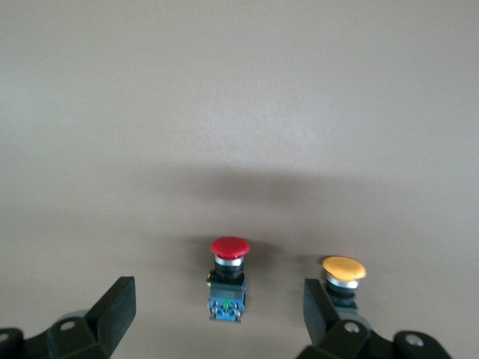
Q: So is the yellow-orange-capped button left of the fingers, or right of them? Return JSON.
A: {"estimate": "right"}
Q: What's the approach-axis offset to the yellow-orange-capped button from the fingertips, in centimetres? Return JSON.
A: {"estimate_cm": 10.6}
